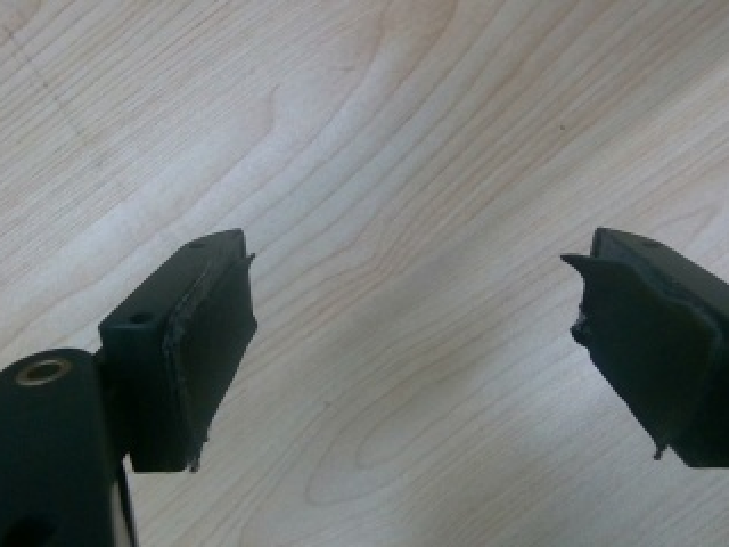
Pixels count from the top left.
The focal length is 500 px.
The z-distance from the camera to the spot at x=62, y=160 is 196 millimetres.
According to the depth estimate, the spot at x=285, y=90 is 189 millimetres from the camera.
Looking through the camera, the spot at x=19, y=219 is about 195 millimetres away.
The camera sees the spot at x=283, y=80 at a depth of 189 millimetres.
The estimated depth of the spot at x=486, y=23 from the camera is 182 millimetres.
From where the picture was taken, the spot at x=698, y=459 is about 76 millimetres away.
